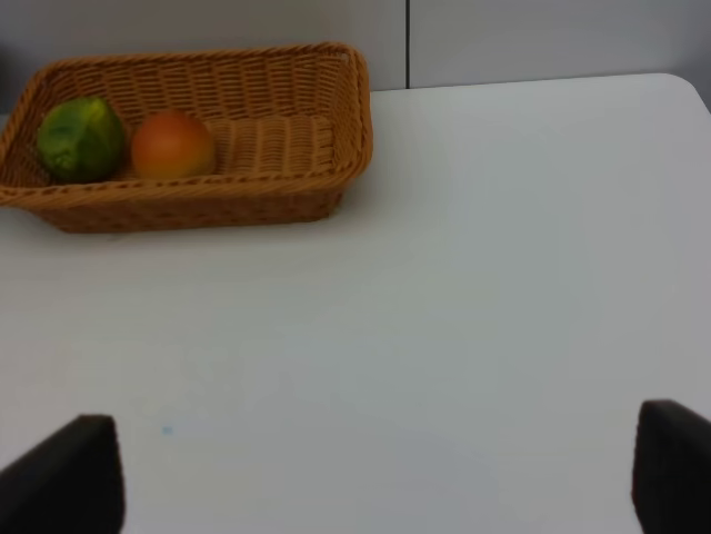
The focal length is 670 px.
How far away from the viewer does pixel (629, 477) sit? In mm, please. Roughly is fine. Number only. 382
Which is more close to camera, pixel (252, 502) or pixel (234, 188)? pixel (252, 502)
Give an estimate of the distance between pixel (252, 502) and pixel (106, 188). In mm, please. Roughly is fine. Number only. 250
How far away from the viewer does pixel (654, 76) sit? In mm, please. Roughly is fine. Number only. 654
